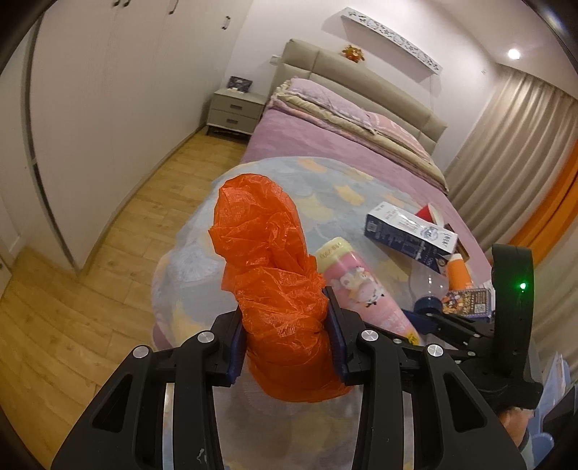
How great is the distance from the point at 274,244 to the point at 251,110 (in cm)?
197.3

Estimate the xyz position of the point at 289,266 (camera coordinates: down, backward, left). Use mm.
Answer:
(13, -111, 0)

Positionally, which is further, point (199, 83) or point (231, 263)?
point (199, 83)

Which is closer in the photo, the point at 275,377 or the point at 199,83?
the point at 275,377

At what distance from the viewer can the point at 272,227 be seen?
0.371 ft

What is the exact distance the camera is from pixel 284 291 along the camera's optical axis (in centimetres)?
10.0

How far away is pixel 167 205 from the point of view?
1.156m

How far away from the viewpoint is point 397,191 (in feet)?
1.633

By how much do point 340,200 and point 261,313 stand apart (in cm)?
30.4

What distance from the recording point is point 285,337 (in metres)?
0.086

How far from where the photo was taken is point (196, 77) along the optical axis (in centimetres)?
119.0

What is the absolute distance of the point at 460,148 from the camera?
200.7 cm

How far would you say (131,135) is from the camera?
2.661 ft

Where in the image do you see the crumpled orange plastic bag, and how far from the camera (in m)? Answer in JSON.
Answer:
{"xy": [271, 260], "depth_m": 0.109}

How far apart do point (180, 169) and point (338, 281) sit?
5.094 feet

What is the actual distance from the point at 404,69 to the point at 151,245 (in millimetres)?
2622

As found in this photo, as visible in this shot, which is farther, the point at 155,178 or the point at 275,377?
the point at 155,178

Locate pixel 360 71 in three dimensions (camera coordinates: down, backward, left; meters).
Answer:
(-1.549, -1.530, -0.654)
